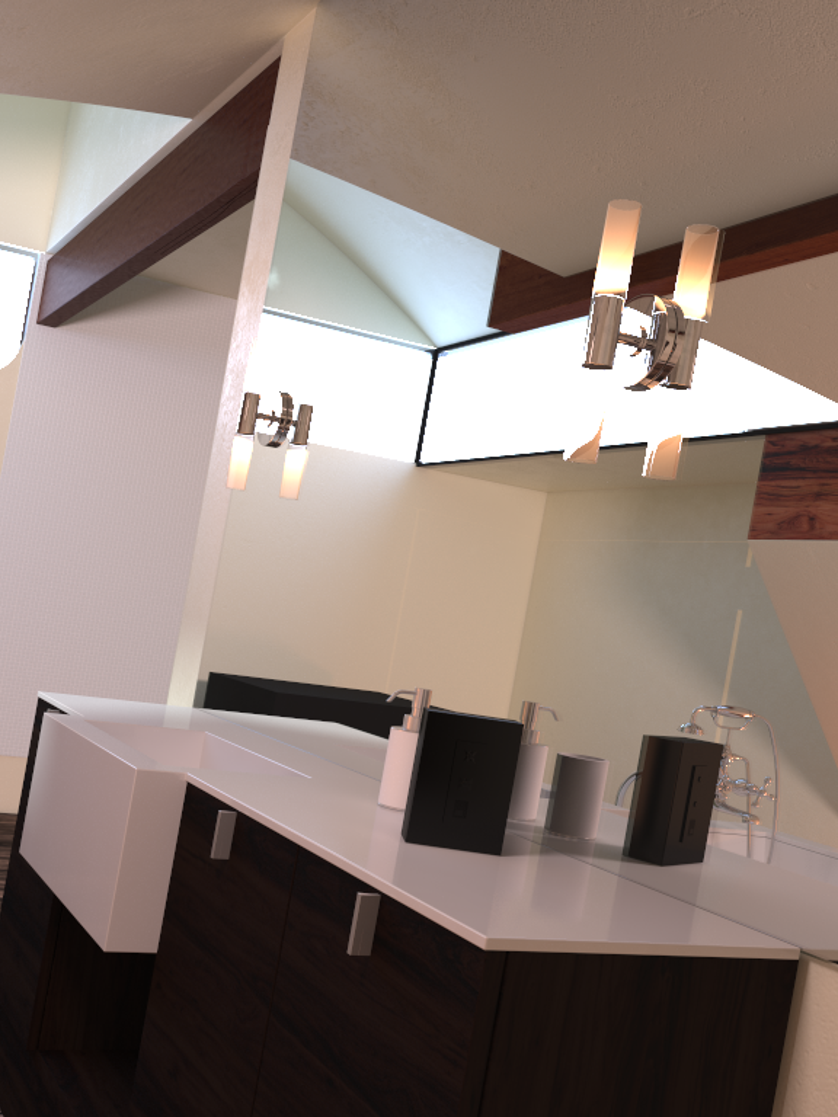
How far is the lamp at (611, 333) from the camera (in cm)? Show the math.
Endpoints: (638, 202), (589, 463)
Real span ≈ 33.8 cm
Apparent span = √((638 − 589)² + (463 − 202)²) = 266 px
Focal length ≈ 1290 px
Distance from the camera = focal length × real span ÷ apparent span = 1290 × 33.8 ÷ 266 = 163.9 cm
